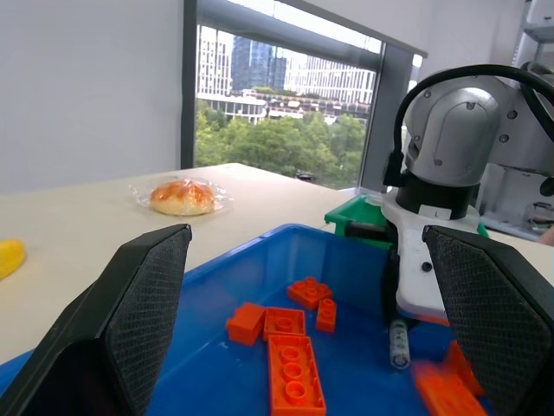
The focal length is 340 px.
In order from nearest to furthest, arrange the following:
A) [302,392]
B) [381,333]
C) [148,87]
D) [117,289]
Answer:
[117,289]
[302,392]
[381,333]
[148,87]

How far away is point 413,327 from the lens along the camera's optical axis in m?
0.250

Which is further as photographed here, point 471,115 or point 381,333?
point 381,333

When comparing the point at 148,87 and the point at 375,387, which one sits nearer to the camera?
the point at 375,387

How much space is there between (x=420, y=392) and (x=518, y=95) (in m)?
0.183

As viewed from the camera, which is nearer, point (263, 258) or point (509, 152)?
point (509, 152)

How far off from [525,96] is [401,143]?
2.83 inches

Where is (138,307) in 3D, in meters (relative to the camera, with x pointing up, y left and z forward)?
(-0.019, 0.027, 0.066)

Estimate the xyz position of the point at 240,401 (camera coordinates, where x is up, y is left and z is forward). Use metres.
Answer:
(-0.108, 0.021, 0.189)

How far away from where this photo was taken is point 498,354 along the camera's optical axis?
0.221 ft

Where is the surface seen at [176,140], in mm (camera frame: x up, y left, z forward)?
(179, 261, 881)

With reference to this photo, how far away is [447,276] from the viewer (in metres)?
0.088

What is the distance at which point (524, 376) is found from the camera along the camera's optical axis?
6.1cm

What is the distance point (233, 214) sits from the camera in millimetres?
533

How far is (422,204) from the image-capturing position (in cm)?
22.3

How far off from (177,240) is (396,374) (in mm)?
192

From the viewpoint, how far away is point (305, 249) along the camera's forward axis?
1.046ft

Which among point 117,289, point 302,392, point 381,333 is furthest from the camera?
point 381,333

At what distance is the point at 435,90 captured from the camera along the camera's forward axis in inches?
8.13

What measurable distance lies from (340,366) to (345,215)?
165 millimetres

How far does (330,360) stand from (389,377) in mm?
38

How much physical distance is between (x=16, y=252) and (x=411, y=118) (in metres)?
0.364

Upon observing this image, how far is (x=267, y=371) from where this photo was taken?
21.3 cm
